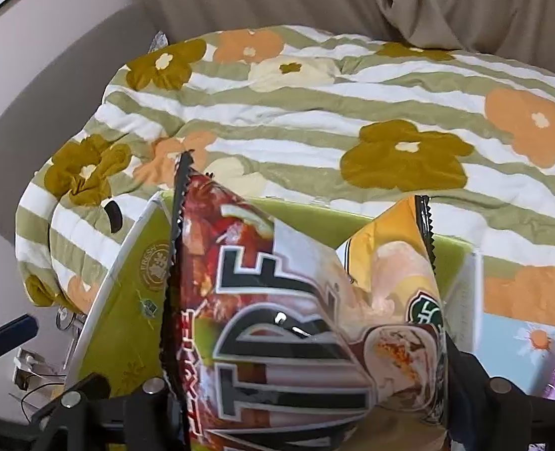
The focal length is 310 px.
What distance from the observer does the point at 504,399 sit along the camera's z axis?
0.185 feet

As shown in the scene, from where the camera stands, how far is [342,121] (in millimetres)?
639

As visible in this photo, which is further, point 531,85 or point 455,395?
point 531,85

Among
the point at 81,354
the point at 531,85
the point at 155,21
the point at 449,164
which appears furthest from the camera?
the point at 155,21

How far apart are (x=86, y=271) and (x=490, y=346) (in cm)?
75.4

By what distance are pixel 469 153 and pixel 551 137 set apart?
23.2cm

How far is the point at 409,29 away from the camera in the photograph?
0.72 meters

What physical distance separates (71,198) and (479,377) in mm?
868

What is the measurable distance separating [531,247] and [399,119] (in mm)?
371

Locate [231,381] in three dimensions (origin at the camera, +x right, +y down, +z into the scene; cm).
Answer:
(-1.2, 3.5, 6.4)

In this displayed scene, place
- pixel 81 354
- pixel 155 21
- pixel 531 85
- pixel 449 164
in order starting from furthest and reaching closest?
pixel 155 21 → pixel 531 85 → pixel 449 164 → pixel 81 354

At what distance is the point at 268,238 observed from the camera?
8.2cm

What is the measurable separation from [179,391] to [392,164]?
0.53 metres

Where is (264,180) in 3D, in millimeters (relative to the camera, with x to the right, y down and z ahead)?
(-26, -89, 608)

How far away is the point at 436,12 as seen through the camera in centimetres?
65.1

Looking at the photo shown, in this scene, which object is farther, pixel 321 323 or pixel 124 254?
pixel 124 254

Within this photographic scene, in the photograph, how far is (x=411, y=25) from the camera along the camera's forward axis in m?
0.70

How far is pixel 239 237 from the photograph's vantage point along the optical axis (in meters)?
0.08

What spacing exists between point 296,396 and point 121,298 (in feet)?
0.62

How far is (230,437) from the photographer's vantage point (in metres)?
0.06

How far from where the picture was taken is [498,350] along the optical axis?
0.641 ft

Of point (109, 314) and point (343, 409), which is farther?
point (109, 314)

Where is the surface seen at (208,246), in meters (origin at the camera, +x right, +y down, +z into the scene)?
(-0.018, 0.005, 0.079)
